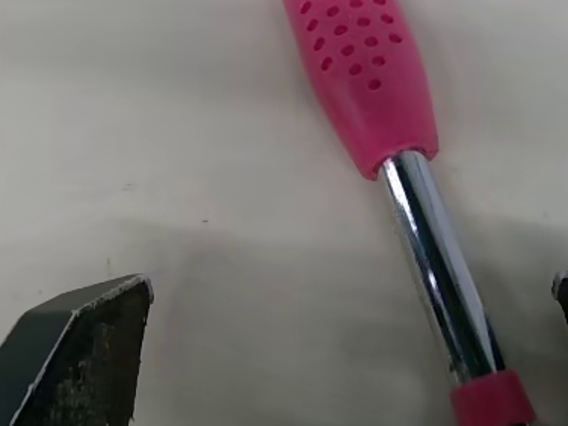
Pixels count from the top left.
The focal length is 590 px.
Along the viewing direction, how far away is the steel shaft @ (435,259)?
10 centimetres
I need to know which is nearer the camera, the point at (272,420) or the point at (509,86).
the point at (272,420)
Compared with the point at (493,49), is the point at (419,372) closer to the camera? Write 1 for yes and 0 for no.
1
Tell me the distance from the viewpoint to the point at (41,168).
12 centimetres
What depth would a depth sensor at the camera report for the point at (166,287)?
11 centimetres
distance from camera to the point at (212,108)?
12 centimetres
